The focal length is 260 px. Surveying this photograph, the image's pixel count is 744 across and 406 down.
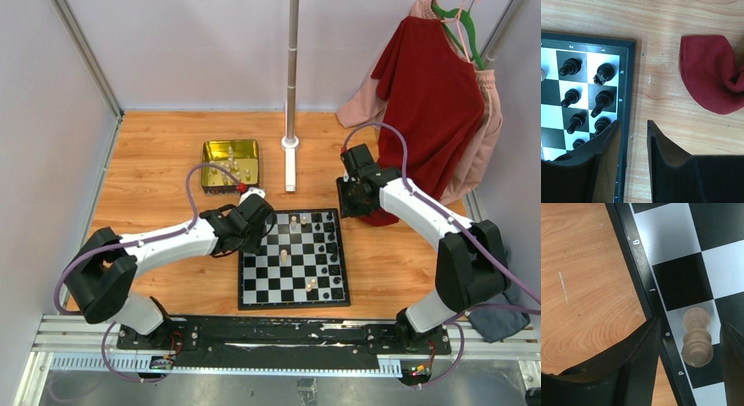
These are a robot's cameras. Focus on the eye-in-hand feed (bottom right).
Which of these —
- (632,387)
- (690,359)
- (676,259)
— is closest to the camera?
(632,387)

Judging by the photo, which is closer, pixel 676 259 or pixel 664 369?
pixel 676 259

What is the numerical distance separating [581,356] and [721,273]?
126 millimetres

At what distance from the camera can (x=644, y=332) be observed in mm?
121

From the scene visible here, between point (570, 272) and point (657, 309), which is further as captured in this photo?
point (570, 272)

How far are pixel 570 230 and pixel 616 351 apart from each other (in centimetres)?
11.1

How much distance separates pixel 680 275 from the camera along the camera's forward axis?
15.8 centimetres

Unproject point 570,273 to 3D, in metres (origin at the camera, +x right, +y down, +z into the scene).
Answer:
(-0.048, -0.022, 0.189)

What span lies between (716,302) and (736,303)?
0.013 m

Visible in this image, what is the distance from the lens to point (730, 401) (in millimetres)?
104

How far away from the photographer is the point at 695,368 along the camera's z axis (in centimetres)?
17.9

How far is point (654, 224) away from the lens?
0.151 m

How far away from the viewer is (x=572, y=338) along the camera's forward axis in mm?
207

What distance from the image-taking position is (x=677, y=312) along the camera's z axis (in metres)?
0.167

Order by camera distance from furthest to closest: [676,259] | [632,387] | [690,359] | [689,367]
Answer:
[689,367], [676,259], [690,359], [632,387]

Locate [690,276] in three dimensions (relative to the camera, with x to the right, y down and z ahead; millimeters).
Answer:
(30, -17, 157)

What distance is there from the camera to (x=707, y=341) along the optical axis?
0.129 m

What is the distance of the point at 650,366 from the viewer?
0.394 feet

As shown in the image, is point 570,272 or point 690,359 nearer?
point 690,359

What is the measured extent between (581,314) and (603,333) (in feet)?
0.069

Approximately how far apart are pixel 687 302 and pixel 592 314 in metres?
0.073

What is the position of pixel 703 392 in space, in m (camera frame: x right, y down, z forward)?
(0.045, 0.064, 0.185)

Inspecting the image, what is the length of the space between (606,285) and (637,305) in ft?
0.083
